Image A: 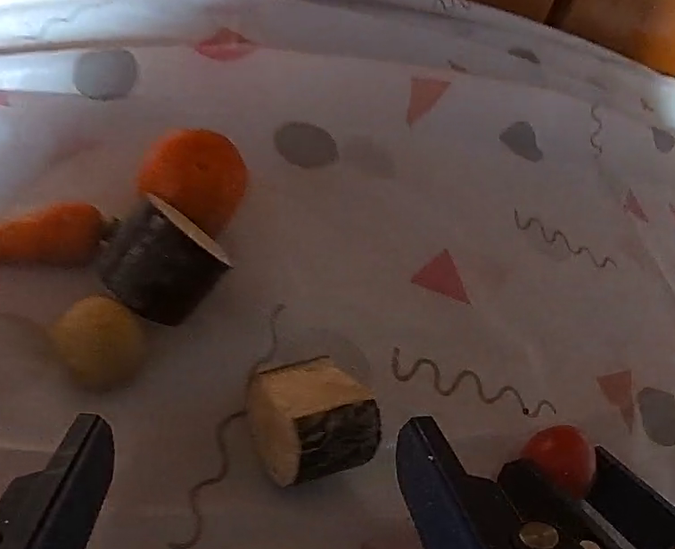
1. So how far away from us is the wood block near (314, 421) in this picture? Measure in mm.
133 mm.
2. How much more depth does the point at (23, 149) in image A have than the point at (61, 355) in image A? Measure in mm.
51 mm.
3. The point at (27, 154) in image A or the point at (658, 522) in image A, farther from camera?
The point at (27, 154) in image A.
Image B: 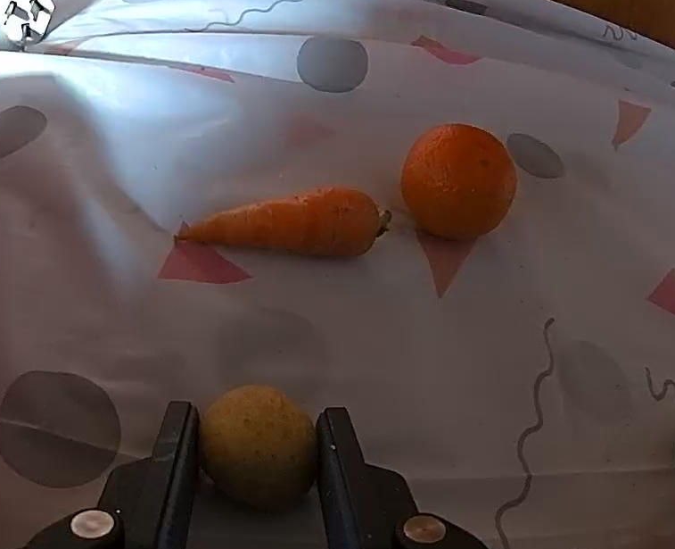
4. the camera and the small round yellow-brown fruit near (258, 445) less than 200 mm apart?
Yep.
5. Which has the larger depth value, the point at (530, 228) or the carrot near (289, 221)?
The point at (530, 228).
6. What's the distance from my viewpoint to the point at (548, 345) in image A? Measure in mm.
216 mm.
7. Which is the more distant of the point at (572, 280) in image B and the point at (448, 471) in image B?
The point at (572, 280) in image B.
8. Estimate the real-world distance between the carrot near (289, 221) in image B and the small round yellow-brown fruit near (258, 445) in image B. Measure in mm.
71 mm.
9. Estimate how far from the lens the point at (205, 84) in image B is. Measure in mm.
201 mm.
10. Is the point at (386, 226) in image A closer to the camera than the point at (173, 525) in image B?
Nope.
